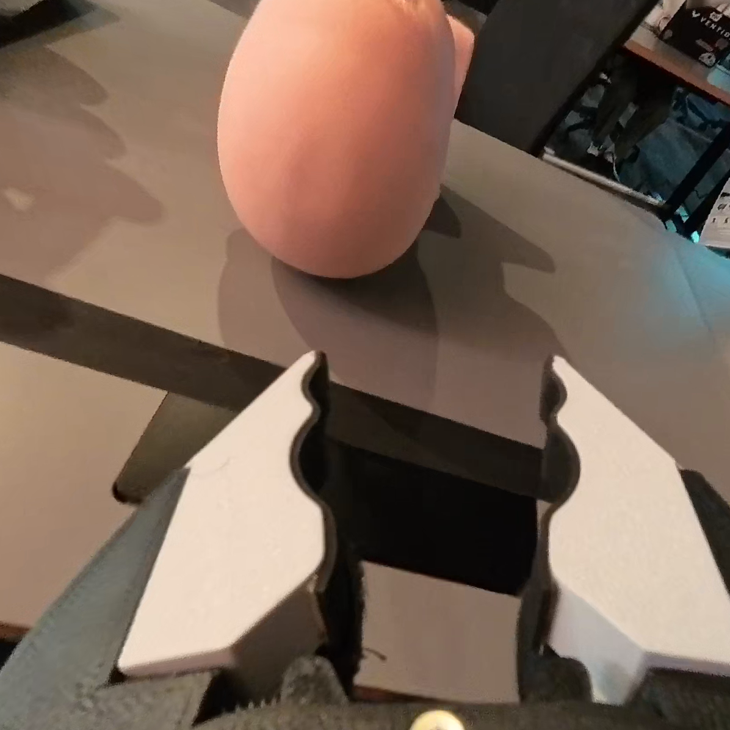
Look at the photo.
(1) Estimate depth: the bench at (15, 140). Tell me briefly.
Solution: It's 43.9 centimetres away.
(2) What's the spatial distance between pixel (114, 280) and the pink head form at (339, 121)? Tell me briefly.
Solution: About 18.7 centimetres.
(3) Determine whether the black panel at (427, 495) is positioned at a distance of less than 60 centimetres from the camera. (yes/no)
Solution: yes
